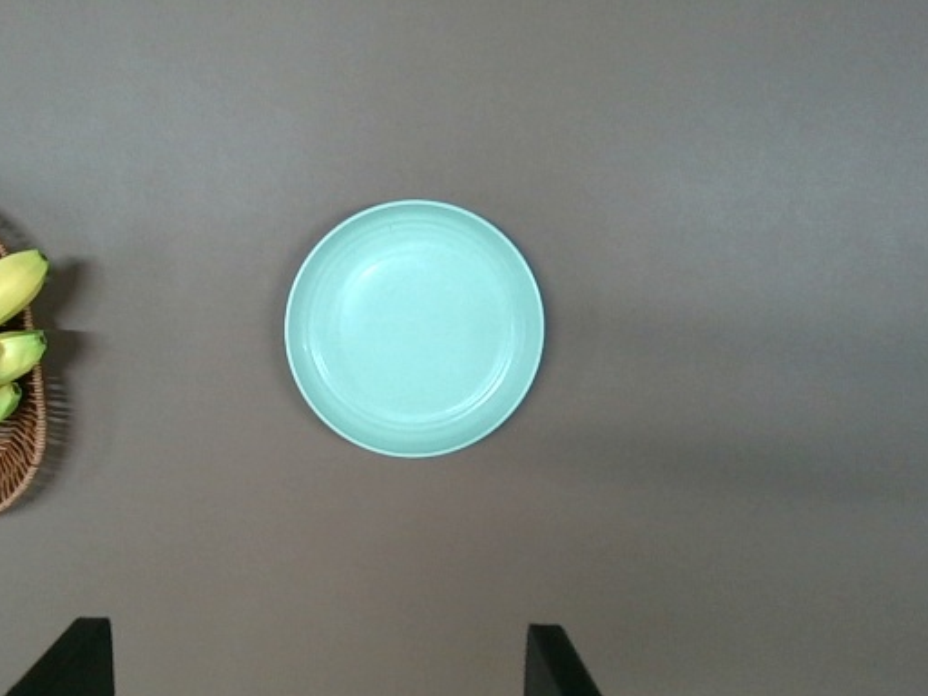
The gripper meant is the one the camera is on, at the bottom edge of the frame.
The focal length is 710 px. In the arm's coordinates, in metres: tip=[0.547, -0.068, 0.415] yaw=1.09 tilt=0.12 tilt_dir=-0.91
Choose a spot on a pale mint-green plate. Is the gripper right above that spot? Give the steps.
Pale mint-green plate: pixel (414, 309)
Where the gripper would land: (377, 375)
Error right in the image ~ 0.030 m
Error up in the image ~ 0.053 m
Image right, in the arm's axes = (cos(yaw), sin(yaw)) = (cos(1.09), sin(1.09)) = (0.462, 0.887)
Image up, in the arm's axes = (-sin(yaw), cos(yaw)) = (-0.887, 0.462)
Move = error right * image right + error up * image up = 0.030 * (0.462, 0.887) + 0.053 * (-0.887, 0.462) = (-0.033, 0.051) m
New position = tip + move = (0.547, -0.068) + (-0.033, 0.051) = (0.514, -0.017) m
Distance to move = sqrt((-0.033)**2 + 0.051**2) = 0.061 m
Lined up (within 0.02 m)? 0.061 >= 0.02, so no
